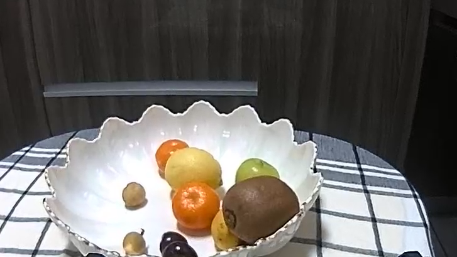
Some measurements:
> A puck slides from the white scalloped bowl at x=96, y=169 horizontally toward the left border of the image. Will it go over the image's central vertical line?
no
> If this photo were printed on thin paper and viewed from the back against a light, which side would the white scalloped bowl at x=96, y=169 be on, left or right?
right
